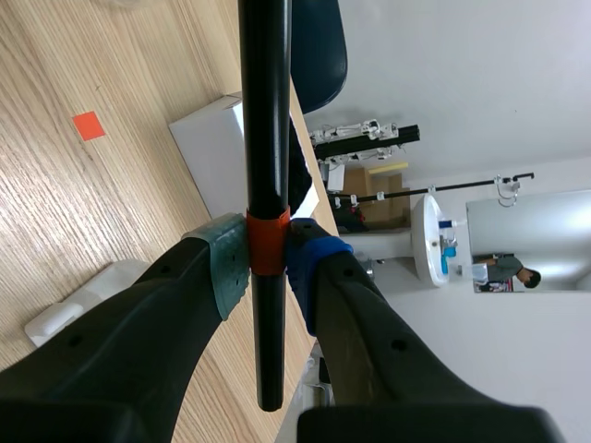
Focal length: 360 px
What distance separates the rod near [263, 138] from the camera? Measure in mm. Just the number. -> 102
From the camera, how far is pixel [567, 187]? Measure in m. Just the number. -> 2.234
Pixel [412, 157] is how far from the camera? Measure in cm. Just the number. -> 231.3
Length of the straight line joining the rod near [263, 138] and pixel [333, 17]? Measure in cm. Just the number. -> 61.5
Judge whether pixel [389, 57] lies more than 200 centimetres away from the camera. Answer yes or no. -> no
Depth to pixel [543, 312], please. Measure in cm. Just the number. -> 211.3
